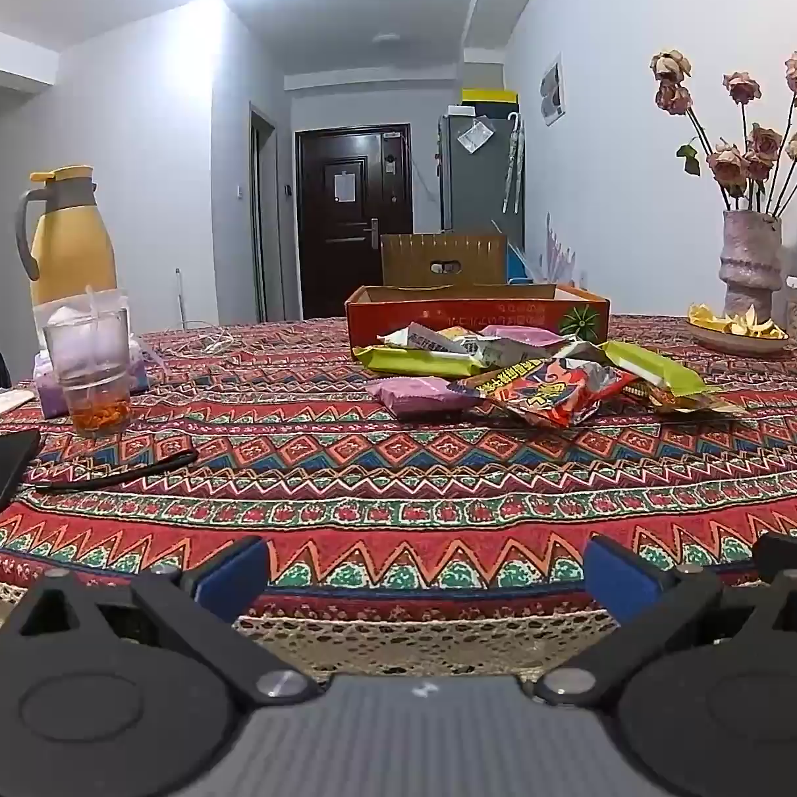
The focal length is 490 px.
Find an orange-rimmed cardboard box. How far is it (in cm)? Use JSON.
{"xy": [378, 311], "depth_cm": 57.6}
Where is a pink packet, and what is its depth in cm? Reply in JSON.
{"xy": [407, 394], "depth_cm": 38.8}
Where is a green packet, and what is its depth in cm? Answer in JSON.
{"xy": [382, 359], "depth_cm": 48.8}
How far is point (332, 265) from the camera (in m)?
4.872
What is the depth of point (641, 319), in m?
0.898
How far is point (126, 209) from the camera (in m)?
2.532
